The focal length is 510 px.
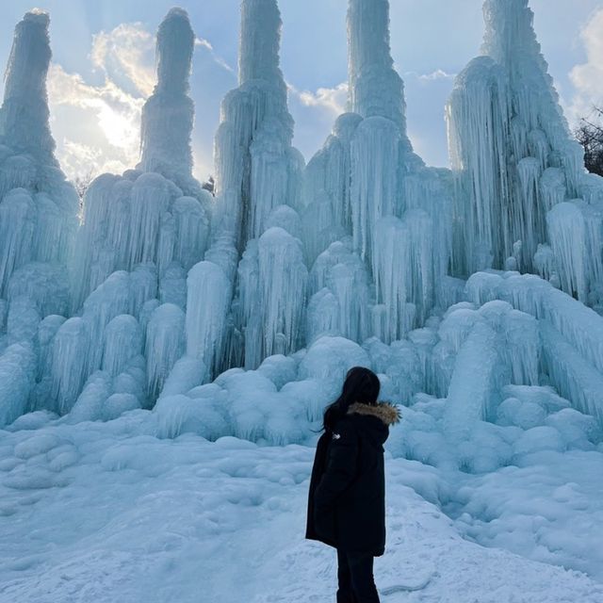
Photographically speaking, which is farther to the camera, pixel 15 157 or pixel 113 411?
pixel 15 157

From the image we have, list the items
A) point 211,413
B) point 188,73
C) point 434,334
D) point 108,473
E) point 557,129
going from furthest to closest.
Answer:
1. point 188,73
2. point 557,129
3. point 434,334
4. point 211,413
5. point 108,473

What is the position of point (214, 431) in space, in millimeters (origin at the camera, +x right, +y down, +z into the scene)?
(-1437, 2136, 8406)

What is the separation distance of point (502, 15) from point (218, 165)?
9.07 metres

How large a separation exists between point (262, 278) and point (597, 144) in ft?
51.1

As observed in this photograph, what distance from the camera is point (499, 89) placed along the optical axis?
1321cm

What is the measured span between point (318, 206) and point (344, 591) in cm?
1095

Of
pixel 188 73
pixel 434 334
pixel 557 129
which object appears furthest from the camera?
pixel 188 73

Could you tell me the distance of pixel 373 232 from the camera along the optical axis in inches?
457

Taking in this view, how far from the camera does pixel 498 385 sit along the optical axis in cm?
893

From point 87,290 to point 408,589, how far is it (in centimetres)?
1118

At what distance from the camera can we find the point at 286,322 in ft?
36.6

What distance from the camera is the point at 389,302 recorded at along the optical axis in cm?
1089

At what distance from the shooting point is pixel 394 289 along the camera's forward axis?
36.0ft

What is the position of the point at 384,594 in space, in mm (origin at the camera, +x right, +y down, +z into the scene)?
(554, 1951, 3391)

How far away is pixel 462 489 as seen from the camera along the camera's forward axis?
621 centimetres

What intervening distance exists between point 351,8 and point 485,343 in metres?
11.6

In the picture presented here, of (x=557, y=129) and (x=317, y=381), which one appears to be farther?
(x=557, y=129)

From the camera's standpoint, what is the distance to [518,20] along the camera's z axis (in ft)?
47.0

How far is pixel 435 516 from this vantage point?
4.93m

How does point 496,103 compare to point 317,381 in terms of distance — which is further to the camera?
point 496,103

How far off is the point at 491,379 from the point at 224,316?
566 centimetres

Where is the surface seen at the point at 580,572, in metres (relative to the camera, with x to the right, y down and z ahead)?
(2.04, 1.97, 3.71)
